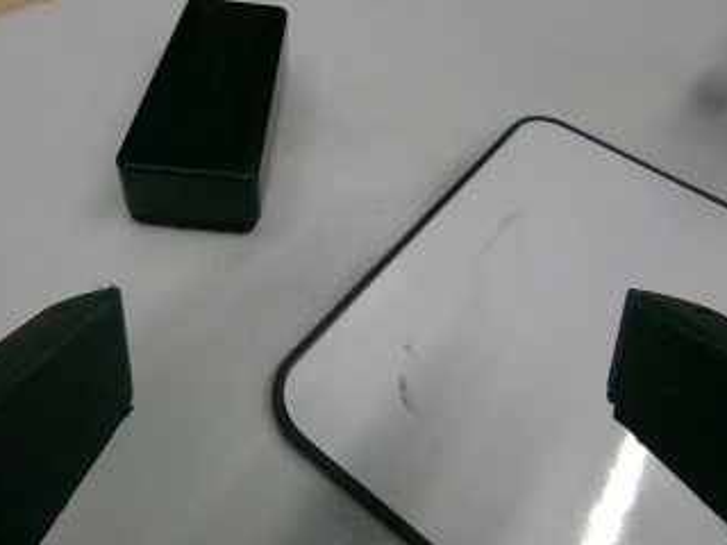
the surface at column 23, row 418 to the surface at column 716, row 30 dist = 446 millimetres.
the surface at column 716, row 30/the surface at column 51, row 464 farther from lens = The surface at column 716, row 30.
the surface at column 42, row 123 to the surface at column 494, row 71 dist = 234 millimetres.
